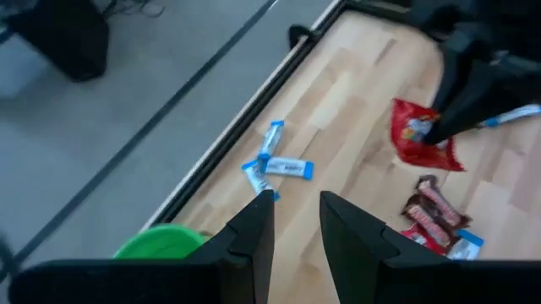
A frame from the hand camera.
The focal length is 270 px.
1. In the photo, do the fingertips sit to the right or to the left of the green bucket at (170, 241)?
right
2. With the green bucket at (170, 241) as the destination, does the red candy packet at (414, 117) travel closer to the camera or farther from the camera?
farther
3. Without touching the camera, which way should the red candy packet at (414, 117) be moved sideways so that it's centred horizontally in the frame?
left
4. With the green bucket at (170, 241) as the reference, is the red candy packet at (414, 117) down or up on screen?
up
